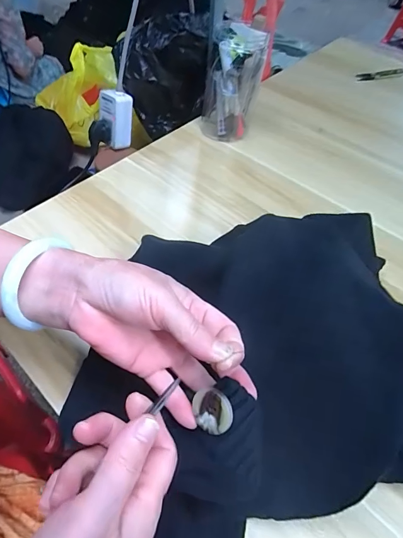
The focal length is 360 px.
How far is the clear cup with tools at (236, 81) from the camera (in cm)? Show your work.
Edge pixels: (244, 22), (216, 140)
Actual size ≈ 19.3 cm
Size in pixels = sqrt((244 - 216)^2 + (140 - 22)^2) = 121 px
Distance from the camera = focal length * actual size / size in pixels = 360 * 19.3 / 121 = 57.4 cm
